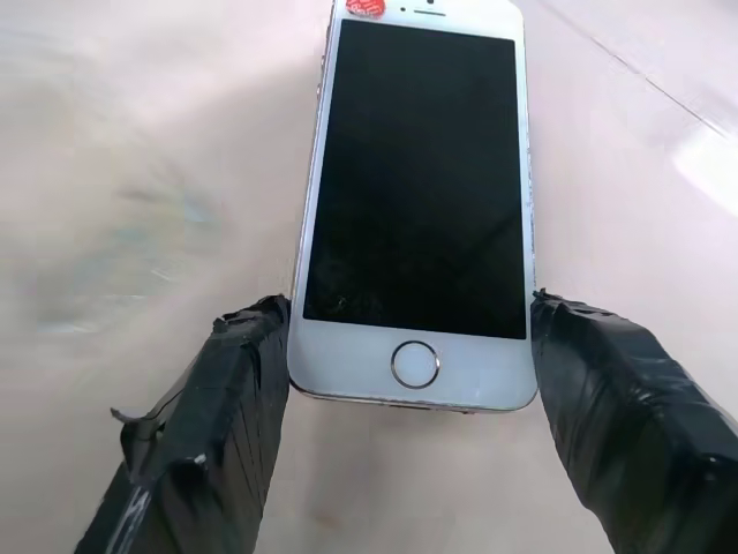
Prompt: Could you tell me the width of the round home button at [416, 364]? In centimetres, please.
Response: Roughly 1.0 centimetres.

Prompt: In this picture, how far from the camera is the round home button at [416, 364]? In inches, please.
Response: Roughly 3.8 inches.

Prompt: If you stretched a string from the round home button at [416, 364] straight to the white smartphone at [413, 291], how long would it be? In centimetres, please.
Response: Roughly 1.6 centimetres.

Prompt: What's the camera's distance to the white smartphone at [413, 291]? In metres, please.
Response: Roughly 0.102 metres.

